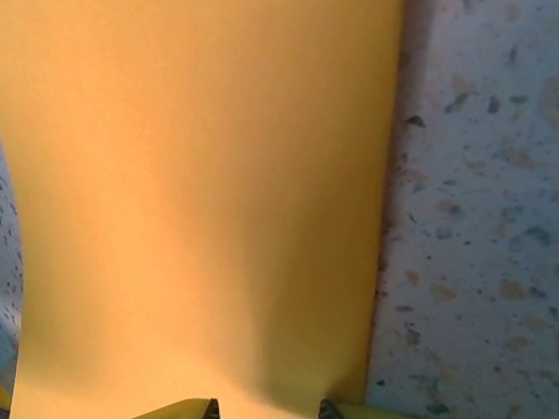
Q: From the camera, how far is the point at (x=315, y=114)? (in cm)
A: Around 7.4 cm.
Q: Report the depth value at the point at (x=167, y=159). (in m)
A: Around 0.094 m.
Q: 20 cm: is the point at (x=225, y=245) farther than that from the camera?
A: No.
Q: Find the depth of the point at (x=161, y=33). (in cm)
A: Around 8.7 cm.
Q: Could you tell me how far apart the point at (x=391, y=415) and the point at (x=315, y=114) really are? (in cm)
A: Around 4.8 cm.
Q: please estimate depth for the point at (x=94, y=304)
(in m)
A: Around 0.120 m.
